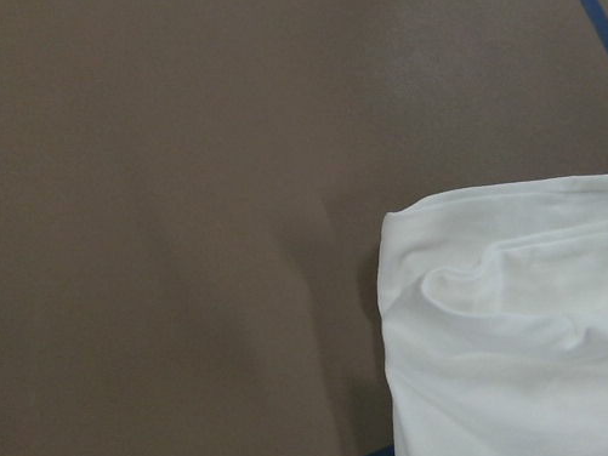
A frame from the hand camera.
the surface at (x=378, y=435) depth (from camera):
10 inches
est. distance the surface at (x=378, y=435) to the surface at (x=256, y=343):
3 inches
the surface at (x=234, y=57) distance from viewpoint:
11 inches
